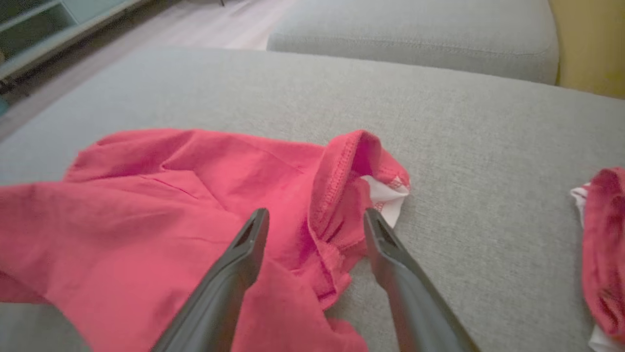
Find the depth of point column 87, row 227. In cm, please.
16.0 cm
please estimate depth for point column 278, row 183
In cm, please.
19.3 cm
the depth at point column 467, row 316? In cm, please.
12.3 cm
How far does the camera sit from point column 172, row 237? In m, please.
0.153 m
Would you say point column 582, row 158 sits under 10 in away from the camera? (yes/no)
Yes
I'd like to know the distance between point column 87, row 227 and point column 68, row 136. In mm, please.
224 mm
